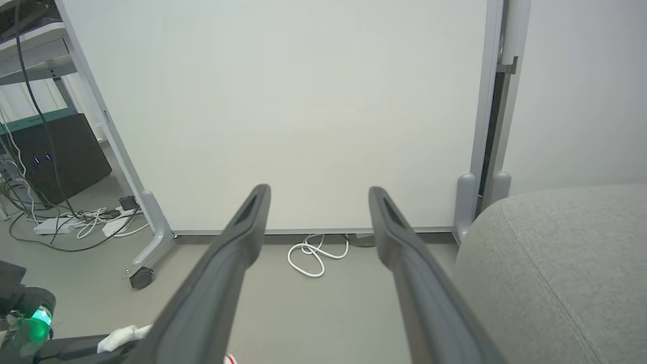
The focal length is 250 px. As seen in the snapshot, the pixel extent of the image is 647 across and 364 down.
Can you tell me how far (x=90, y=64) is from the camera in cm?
62.9

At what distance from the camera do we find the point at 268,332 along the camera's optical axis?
0.570 metres

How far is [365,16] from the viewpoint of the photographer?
0.490m

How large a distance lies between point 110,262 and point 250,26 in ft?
3.137

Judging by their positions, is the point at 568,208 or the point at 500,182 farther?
the point at 500,182

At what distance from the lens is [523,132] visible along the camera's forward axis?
54.1cm

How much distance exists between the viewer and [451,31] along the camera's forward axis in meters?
0.478

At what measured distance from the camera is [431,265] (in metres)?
0.070

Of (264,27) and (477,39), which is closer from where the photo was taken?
(477,39)

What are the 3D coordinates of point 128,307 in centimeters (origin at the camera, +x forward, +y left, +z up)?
(68.9, 55.3, -36.2)

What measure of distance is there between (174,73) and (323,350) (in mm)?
735

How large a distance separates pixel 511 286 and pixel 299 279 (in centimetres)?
54.4

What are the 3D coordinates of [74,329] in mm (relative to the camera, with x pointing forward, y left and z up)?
(641, 680, -409)

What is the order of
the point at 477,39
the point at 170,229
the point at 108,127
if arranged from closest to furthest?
the point at 477,39 → the point at 108,127 → the point at 170,229

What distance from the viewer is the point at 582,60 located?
45.6cm

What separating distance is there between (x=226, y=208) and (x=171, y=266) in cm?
28.6

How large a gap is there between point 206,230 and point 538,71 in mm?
993

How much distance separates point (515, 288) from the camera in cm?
24.8

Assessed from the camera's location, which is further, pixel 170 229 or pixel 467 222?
pixel 170 229

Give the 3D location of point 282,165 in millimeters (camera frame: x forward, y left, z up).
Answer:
(680, 104, 43)

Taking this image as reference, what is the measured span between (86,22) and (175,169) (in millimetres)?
421

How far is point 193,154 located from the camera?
708 mm

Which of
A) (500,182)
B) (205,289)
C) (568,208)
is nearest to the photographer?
(205,289)
